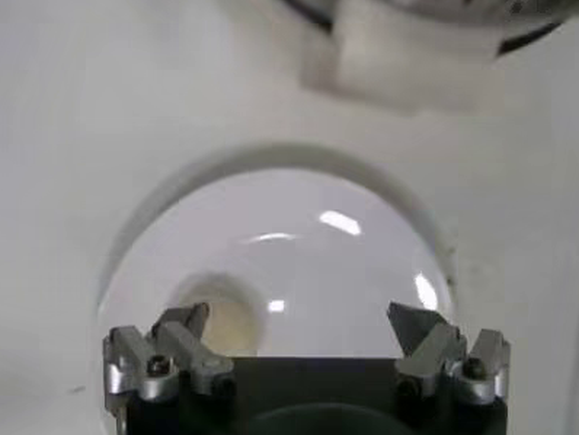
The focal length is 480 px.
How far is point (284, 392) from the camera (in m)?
0.148
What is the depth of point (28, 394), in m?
0.387
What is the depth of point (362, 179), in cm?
42.2
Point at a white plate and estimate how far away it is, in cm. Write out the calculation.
Pixel: (287, 233)
Edge pixels: (121, 262), (437, 262)
Size in pixels = 437 - 121 = 316 px
Physical size ≈ 26.1 cm
Distance = focal length × physical size / size in pixels = 480 × 26.1 / 316 = 39.6 cm
